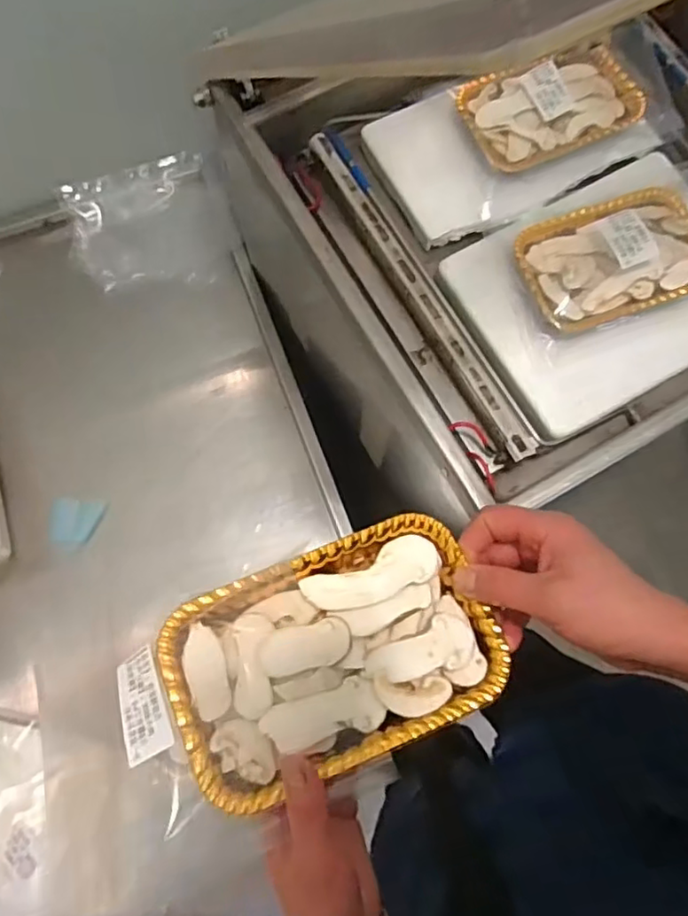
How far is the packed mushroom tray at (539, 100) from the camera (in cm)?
65.0
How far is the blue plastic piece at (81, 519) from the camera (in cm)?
86.4
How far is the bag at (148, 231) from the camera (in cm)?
96.2
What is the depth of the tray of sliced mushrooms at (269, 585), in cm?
36.5
